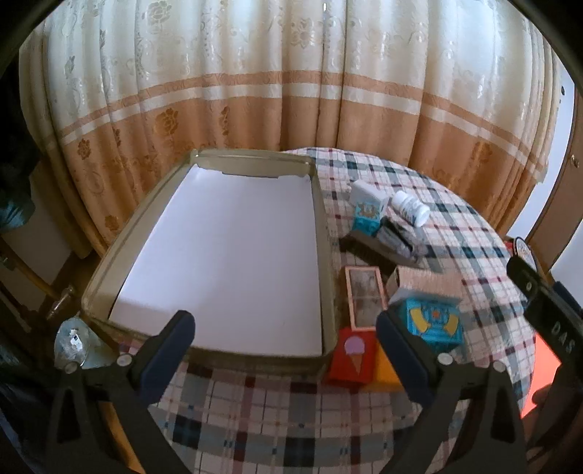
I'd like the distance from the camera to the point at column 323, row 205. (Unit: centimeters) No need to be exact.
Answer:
23 cm.
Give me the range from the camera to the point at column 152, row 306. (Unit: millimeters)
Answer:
170 mm.
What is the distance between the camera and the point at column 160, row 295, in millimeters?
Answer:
179 mm.
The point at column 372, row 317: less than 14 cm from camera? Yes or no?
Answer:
No.
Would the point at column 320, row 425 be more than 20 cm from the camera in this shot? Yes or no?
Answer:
No.
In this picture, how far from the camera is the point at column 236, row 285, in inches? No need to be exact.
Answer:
8 in.
